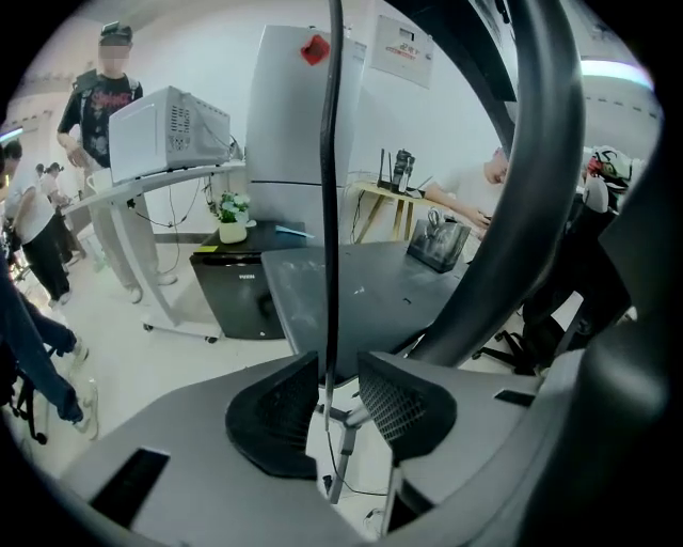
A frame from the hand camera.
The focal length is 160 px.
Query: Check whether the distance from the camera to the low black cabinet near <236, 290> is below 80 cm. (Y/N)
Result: Y.
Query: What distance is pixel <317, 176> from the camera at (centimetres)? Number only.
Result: 77.4
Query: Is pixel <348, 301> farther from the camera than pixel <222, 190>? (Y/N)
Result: N.
